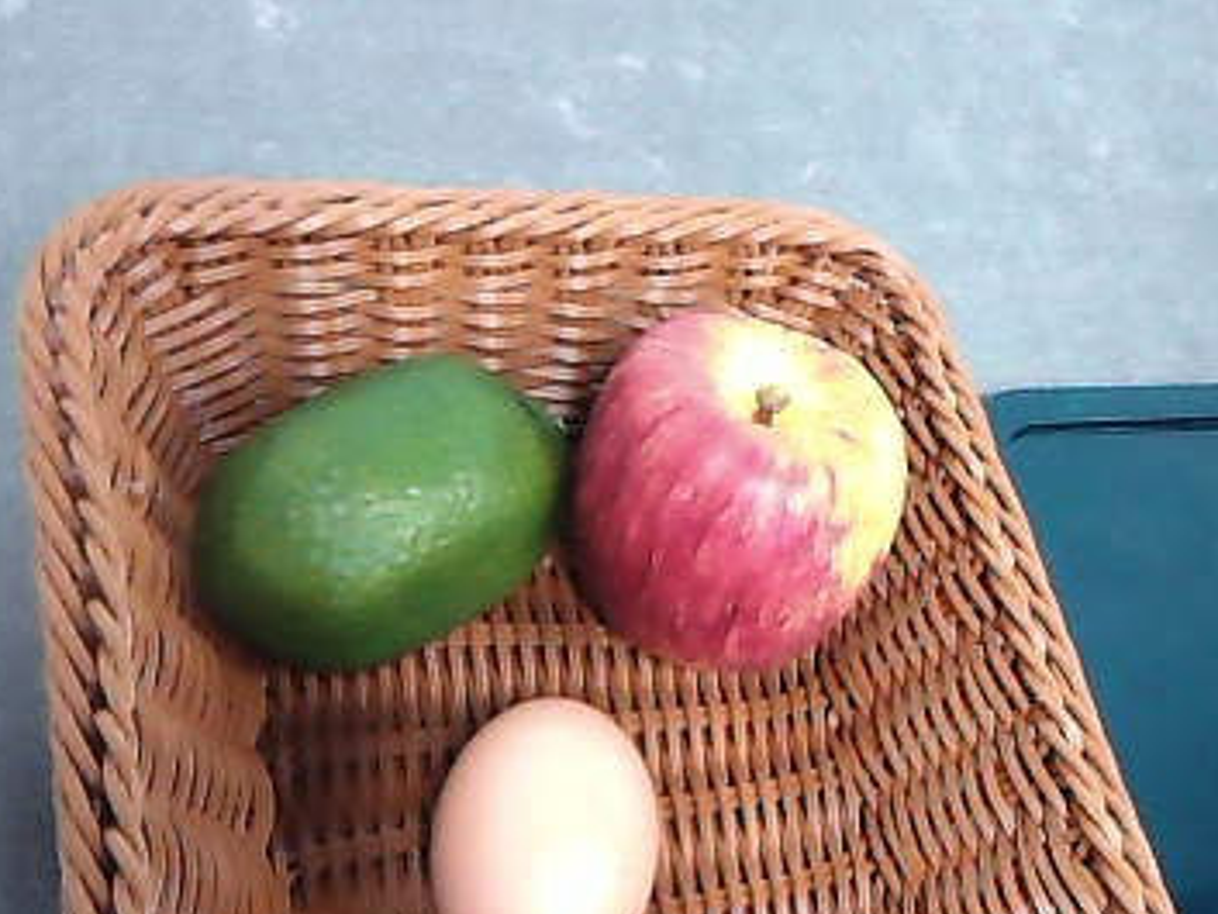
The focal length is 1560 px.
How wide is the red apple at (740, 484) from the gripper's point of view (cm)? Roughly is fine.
7 cm
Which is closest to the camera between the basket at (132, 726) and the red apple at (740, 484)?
the basket
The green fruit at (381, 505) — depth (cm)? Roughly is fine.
30 cm
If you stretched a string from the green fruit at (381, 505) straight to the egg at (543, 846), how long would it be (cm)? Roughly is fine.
7 cm
